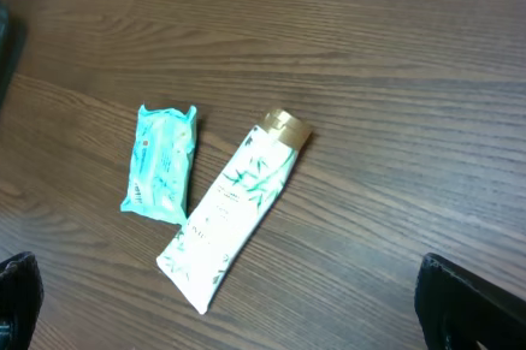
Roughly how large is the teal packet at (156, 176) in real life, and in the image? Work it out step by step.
Actual size ≈ 12.1 cm
Endpoints: (152, 218), (165, 110)
Size in pixels = √((165 − 152)² + (218 − 110)²) = 109 px
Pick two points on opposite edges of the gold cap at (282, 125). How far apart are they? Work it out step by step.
Actual size ≈ 4.3 cm
Endpoints: (266, 116), (306, 140)
Size in pixels = √((306 − 266)² + (140 − 116)²) = 47 px
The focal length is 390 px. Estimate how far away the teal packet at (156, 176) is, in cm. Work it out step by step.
Distance = focal length × actual size / size in pixels = 390 × 12.1 / 109 = 43.3 cm
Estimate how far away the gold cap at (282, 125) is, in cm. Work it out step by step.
Distance = focal length × actual size / size in pixels = 390 × 4.3 / 47 = 35.7 cm
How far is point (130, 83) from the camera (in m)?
0.52
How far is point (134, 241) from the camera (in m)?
0.45
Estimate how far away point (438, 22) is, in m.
0.36
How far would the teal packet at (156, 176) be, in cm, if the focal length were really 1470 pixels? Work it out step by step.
Distance = focal length × actual size / size in pixels = 1470 × 12.1 / 109 = 163.2 cm
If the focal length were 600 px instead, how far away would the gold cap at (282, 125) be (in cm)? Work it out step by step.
Distance = focal length × actual size / size in pixels = 600 × 4.3 / 47 = 54.9 cm
